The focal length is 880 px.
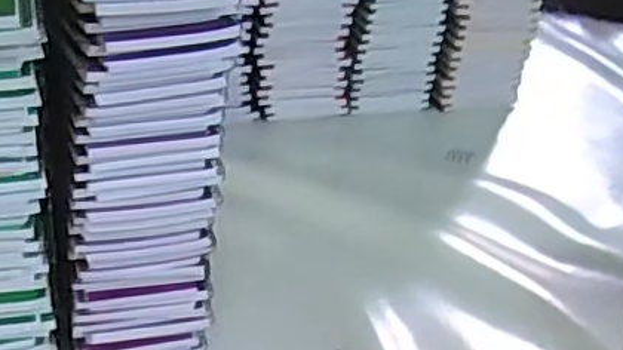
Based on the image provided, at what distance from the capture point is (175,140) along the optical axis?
522 millimetres

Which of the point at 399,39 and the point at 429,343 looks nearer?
the point at 429,343

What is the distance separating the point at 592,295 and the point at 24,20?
508mm

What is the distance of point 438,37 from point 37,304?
0.533m

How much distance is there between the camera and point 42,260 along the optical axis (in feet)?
1.729

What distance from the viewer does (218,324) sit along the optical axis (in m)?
0.647

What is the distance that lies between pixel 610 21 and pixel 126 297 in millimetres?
903

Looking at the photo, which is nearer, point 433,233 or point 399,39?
point 433,233

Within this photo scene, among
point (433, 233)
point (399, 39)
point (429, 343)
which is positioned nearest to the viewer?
point (429, 343)

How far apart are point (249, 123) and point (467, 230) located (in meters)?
0.248

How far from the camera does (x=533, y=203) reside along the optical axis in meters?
0.870

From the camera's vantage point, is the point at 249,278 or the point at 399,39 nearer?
the point at 249,278

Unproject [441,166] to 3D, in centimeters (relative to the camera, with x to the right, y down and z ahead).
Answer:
(12.5, -0.8, 87.6)

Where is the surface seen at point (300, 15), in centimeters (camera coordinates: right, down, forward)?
(-1.2, -15.5, 85.3)

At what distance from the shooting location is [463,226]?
2.649ft

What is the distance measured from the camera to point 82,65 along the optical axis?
1.555ft

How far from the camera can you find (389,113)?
953 mm

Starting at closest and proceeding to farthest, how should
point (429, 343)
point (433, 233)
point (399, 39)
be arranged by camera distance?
1. point (429, 343)
2. point (433, 233)
3. point (399, 39)

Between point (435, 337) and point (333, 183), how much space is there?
190 mm

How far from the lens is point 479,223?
809mm

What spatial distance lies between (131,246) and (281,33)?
0.365 m

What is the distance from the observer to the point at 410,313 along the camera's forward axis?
702 mm

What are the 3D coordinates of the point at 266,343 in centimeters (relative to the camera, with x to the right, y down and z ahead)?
(-3.4, 12.3, 64.3)
